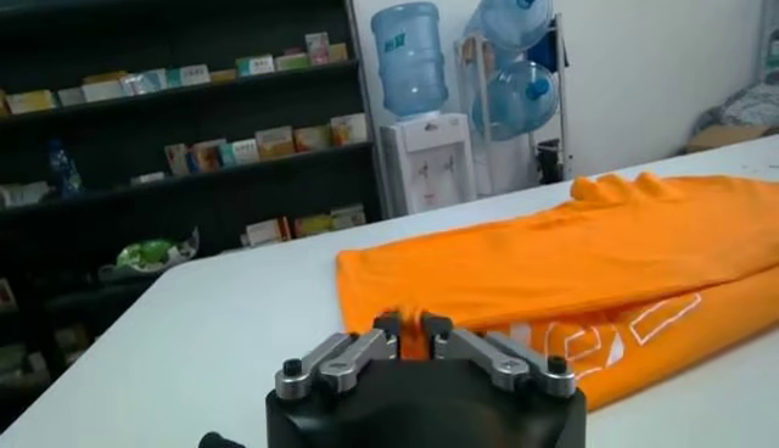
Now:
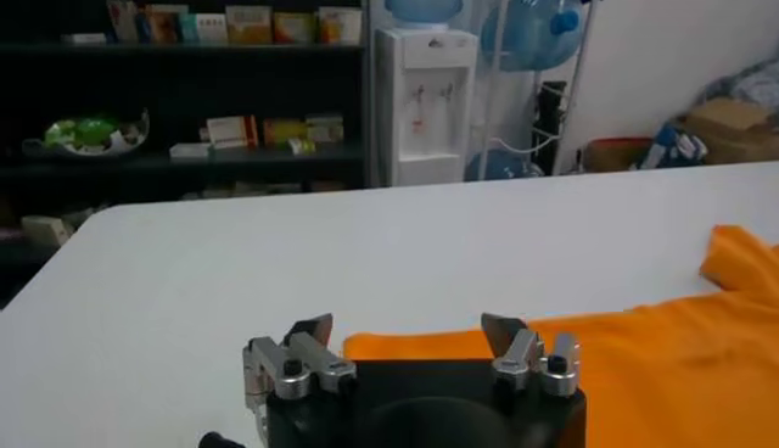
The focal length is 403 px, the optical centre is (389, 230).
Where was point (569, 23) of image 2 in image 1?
[541, 88]
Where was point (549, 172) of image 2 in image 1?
hidden
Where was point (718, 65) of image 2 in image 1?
[700, 99]
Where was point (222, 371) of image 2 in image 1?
[268, 330]
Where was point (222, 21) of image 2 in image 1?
[253, 144]
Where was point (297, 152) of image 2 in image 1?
hidden
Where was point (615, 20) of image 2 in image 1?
[589, 80]
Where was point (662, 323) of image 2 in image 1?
[603, 254]
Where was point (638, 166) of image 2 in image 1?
hidden
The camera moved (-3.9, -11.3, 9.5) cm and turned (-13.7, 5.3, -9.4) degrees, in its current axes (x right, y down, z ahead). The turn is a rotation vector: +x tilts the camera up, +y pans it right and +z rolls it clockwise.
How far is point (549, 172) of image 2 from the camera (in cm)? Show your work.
Match in image 1: hidden, so can't triangulate
Depth by eye: about 174.3 cm
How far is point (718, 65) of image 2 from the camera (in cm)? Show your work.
Match in image 1: (700, 99)
Lens distortion: small
Without the rotation = (700, 99) rotated by (13.7, -5.3, 9.4) degrees = (695, 50)
Disparity in x = 695 - 718 = -23 px
Pixels from centre = 695 - 389 = 306 px
Depth = (focal length * move right - pixels from centre * move ahead) / disparity = (403 * (-3.9) - 306 * 9.5) / (-23) = (-1571.7 - 2907) / (-23) = -4478.7 / (-23) = 194.7 cm
